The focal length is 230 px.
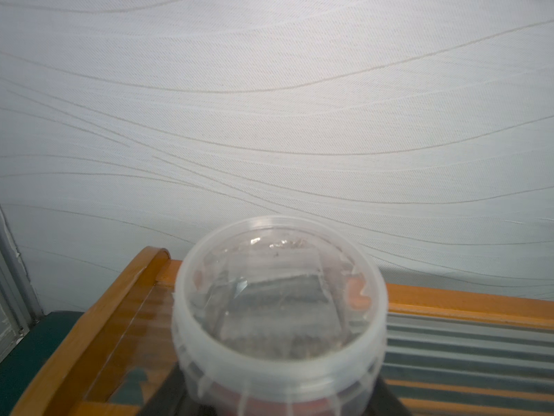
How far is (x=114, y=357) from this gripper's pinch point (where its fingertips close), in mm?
82

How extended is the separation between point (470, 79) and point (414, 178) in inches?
5.16

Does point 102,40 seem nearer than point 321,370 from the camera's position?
No

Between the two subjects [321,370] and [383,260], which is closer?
[321,370]

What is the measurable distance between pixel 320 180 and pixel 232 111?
157 mm

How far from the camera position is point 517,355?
0.140 meters

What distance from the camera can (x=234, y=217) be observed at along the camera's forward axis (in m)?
0.380

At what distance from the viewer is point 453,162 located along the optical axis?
0.344 m

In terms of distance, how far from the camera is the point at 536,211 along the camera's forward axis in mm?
382

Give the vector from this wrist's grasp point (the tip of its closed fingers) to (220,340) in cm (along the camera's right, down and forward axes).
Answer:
(-1.9, -0.5, -1.6)

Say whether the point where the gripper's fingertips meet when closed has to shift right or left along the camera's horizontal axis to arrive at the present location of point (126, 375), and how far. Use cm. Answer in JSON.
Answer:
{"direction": "left", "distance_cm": 6.9}

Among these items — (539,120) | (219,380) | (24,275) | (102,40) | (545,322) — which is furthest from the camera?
(24,275)

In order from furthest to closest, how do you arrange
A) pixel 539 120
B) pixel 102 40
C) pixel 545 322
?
pixel 539 120 → pixel 102 40 → pixel 545 322

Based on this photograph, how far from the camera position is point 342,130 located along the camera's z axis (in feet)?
1.051

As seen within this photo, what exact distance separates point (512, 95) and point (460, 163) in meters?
0.094

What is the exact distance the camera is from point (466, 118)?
316 millimetres

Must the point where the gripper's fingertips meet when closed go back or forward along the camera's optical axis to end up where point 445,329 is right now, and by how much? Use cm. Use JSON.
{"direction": "forward", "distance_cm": 5.5}

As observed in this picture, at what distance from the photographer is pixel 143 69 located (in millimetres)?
284

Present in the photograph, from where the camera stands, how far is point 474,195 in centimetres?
36.8

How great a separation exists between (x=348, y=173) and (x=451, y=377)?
26.1 centimetres

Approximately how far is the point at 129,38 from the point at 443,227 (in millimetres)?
520

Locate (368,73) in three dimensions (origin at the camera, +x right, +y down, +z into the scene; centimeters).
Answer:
(11.6, -15.9, 29.0)

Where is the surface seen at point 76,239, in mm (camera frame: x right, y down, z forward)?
(-341, 49, 395)

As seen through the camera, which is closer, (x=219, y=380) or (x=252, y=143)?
(x=219, y=380)

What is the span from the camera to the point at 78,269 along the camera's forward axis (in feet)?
1.384

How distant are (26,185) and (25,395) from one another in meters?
0.408

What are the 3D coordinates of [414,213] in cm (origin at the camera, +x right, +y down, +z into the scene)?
(22.3, 0.7, 38.0)
